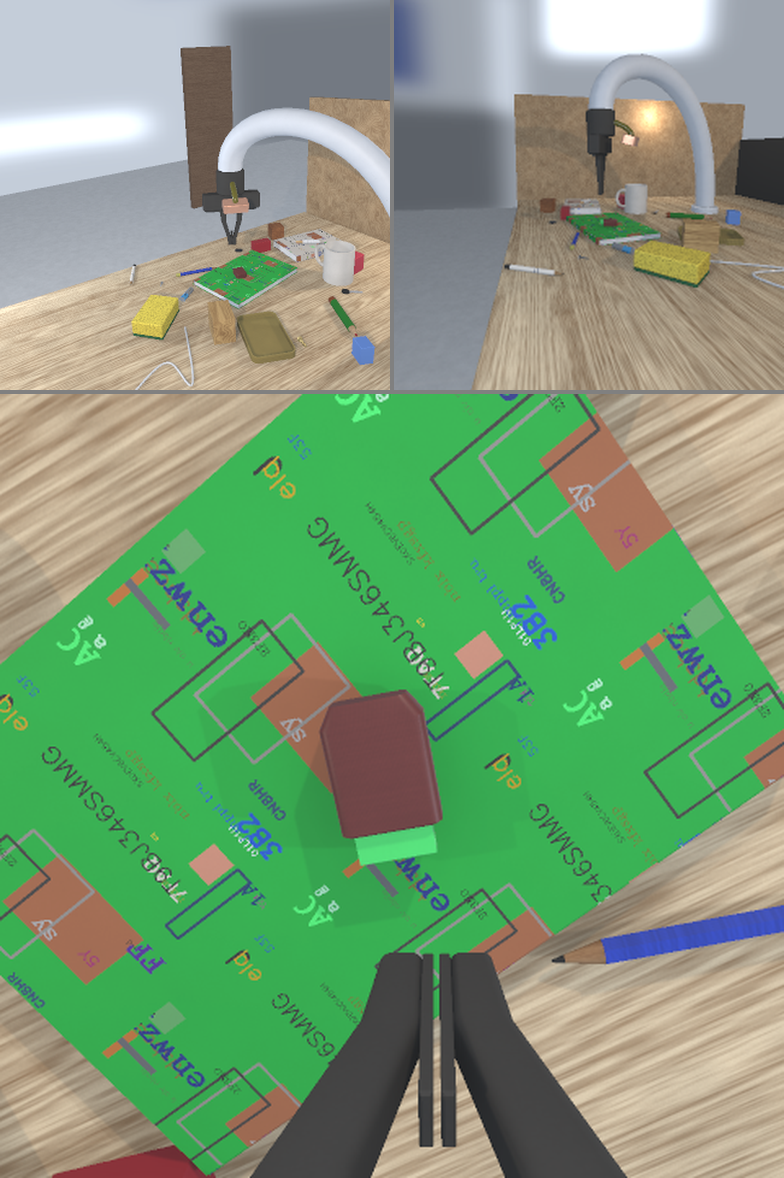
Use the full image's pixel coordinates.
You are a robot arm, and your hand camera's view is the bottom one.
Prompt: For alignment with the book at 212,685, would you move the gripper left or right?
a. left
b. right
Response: a

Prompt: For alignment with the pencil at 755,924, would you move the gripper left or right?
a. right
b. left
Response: a

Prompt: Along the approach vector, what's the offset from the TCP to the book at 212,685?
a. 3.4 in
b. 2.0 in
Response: a

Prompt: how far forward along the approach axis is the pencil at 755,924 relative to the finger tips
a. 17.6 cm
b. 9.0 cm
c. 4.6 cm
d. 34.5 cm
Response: b

